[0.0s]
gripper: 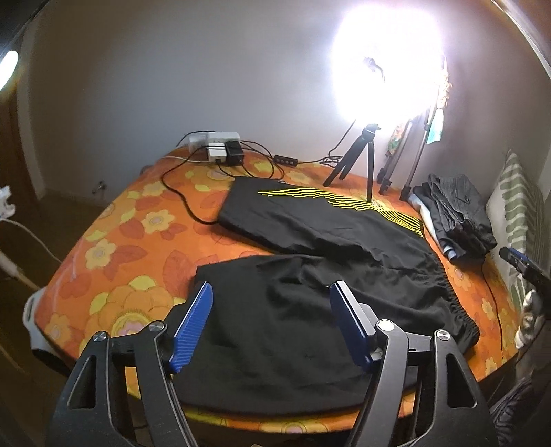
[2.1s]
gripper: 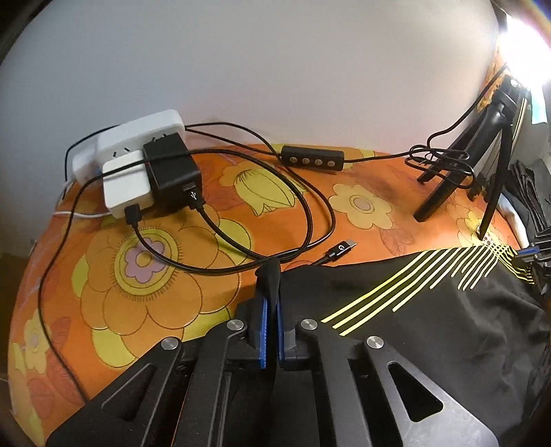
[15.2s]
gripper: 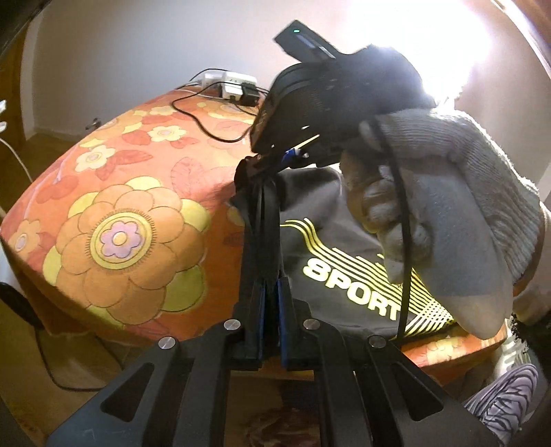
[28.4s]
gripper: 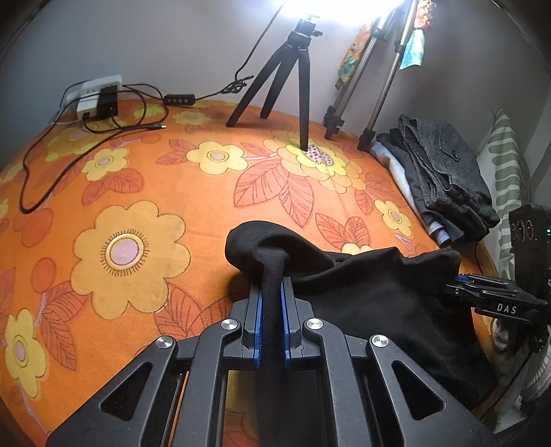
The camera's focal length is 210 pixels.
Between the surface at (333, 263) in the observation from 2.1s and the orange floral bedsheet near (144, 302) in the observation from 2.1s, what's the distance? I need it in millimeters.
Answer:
142 mm
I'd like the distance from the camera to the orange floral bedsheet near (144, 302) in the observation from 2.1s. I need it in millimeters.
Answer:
125 mm
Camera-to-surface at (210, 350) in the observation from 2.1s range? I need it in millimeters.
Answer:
63 mm
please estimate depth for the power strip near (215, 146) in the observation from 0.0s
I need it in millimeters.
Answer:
507 mm
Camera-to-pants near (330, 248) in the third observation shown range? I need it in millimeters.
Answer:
216 mm
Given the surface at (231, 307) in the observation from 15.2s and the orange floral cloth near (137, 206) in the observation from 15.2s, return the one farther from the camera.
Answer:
the orange floral cloth near (137, 206) in the observation from 15.2s
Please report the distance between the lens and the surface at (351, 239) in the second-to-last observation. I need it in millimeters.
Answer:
232 mm
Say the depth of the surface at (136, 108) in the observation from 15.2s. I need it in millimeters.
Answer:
328 mm
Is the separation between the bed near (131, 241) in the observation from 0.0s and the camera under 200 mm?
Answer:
no
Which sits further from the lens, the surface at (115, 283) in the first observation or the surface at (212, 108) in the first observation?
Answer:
the surface at (212, 108) in the first observation
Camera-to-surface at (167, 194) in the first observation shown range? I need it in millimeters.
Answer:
406 mm
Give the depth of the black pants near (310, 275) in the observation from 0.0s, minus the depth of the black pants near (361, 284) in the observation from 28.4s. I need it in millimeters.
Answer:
131 mm
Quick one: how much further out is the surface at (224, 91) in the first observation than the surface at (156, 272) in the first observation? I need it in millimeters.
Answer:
237 mm
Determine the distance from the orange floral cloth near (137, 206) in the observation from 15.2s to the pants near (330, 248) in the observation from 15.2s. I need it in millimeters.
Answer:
202 mm
